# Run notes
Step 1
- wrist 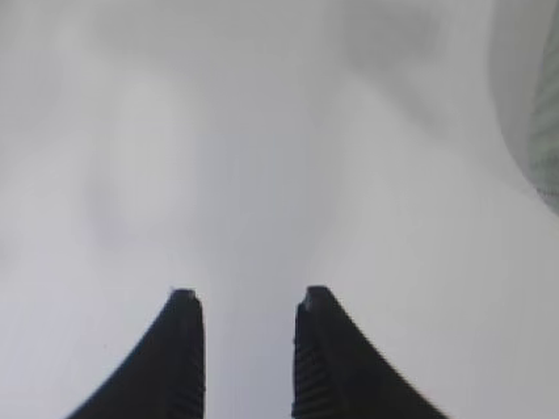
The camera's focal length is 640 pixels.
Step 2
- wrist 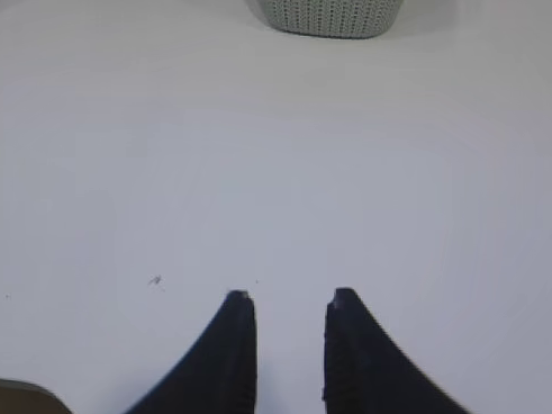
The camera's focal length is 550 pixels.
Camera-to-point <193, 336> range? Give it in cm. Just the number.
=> 34.2
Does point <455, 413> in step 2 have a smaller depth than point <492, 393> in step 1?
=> Yes
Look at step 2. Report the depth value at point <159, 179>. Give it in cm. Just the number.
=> 41.3
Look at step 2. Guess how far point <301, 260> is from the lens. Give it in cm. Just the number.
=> 37.2
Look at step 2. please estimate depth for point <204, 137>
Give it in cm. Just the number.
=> 43.7
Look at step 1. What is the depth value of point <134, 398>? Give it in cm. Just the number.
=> 8.2
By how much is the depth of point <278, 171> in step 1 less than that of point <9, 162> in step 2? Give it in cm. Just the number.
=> 11.6
